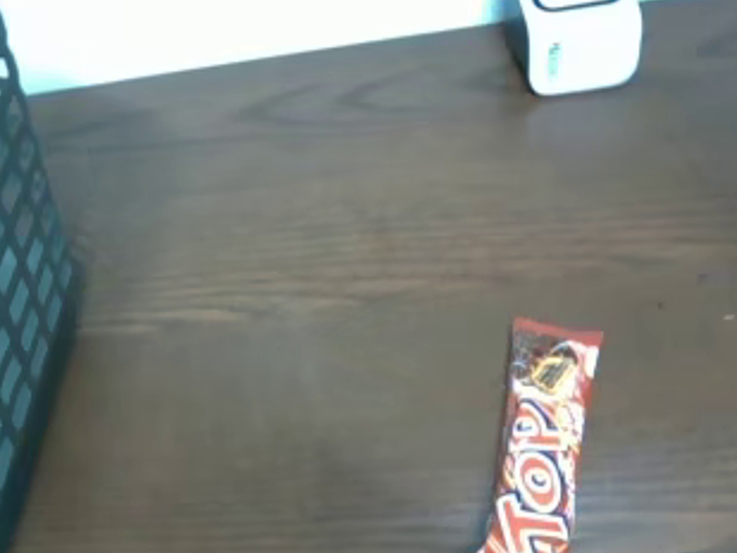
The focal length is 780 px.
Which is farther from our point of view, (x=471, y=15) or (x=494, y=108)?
(x=471, y=15)

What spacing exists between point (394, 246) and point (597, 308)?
0.140 m

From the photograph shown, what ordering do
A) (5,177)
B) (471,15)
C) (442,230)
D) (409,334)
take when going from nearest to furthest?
(5,177) < (409,334) < (442,230) < (471,15)

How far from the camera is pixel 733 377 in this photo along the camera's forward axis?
45.6cm

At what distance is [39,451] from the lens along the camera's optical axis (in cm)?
43.4

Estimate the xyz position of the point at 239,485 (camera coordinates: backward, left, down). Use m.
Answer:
(-0.419, 0.072, 0.116)

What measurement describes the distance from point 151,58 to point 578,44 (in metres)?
0.388

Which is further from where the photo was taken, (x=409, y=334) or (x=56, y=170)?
(x=56, y=170)

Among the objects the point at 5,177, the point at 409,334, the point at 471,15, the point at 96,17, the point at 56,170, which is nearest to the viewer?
the point at 5,177

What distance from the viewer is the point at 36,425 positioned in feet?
1.399

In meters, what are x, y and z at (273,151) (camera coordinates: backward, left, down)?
(-0.642, 0.081, -0.103)

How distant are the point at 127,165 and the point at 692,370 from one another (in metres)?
0.454

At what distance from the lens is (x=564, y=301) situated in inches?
19.87

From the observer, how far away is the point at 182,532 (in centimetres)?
39.9

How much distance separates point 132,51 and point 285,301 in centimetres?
36.1

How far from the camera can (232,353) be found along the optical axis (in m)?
0.488

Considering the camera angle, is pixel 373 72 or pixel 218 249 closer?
pixel 218 249

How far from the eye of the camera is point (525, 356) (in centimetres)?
46.7

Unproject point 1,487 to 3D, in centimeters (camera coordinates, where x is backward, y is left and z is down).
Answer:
(-37.1, 18.7, 10.7)

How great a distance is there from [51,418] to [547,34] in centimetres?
46.9

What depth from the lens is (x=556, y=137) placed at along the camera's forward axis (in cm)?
62.9

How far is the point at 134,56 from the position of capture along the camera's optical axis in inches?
29.08

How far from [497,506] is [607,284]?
0.195 meters
